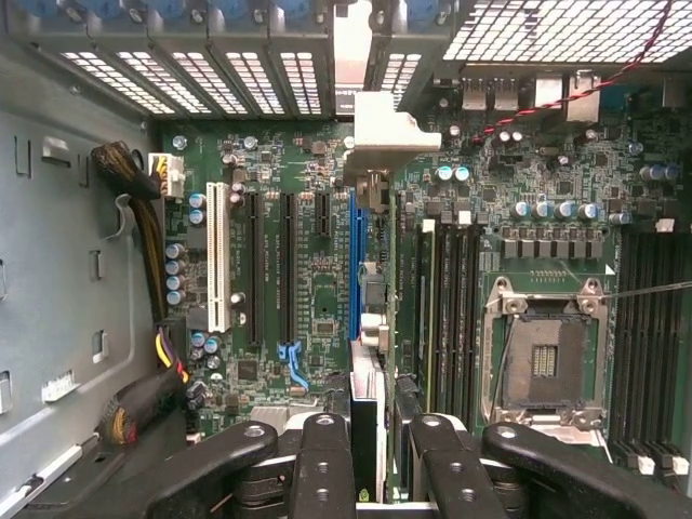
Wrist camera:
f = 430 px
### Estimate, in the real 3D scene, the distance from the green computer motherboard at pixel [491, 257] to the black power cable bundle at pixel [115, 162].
20.6 cm.

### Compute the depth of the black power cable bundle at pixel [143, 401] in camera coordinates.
19.4 cm.

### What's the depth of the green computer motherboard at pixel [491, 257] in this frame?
25.7 cm.

